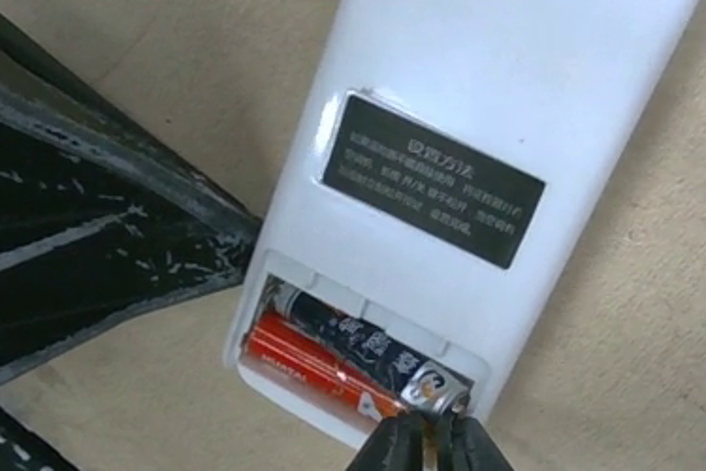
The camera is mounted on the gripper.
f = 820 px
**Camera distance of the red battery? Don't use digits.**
sixteen centimetres

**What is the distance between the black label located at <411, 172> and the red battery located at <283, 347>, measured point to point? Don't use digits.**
five centimetres

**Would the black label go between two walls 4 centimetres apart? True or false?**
true

